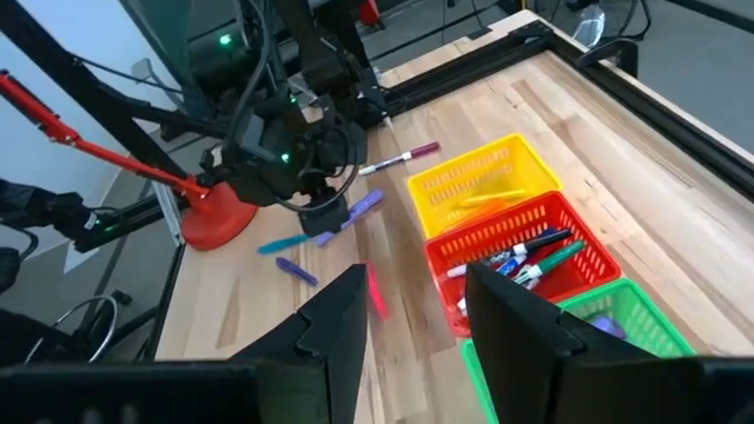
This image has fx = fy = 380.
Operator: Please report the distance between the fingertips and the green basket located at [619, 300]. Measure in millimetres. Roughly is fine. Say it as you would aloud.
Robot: two hundred eighty-seven millimetres
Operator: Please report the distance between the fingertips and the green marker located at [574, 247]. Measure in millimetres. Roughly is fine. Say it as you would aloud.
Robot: three hundred millimetres
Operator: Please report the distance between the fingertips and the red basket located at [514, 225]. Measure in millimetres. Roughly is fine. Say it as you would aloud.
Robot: three hundred twenty-seven millimetres
